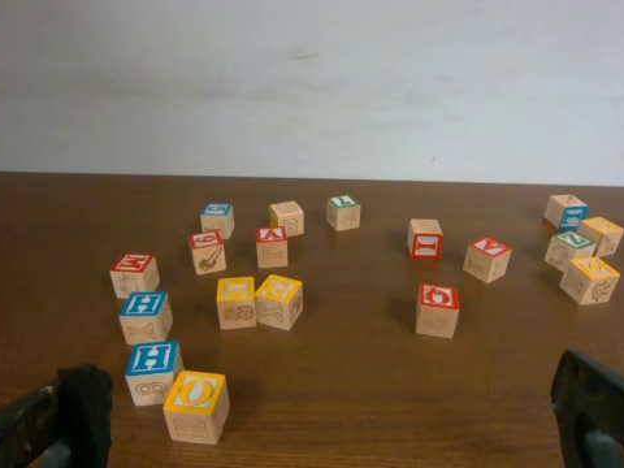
Prompt: Need depth of pixel <9, 427> from the camera.
1) 0.8 inches
2) 2.6 inches
3) 1.4 inches
4) 4.9 inches
Response: 2

Prompt: What's the camera's distance to pixel <206, 382>?
1) 5.4 inches
2) 10.4 inches
Response: 2

Prompt: How far is pixel <226, 287> from where the picture was taken?
1) 20.3 inches
2) 45.1 inches
3) 30.3 inches
4) 13.7 inches
Response: 4

